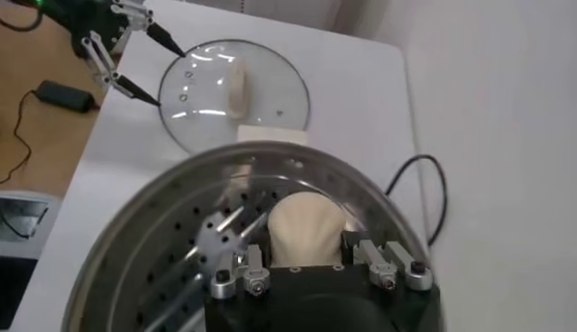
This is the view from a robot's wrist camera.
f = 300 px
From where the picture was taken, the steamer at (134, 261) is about 283 mm away.
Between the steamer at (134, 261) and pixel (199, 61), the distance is 415 mm.
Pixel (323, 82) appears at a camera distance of 615 mm.
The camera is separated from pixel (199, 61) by 572 mm.
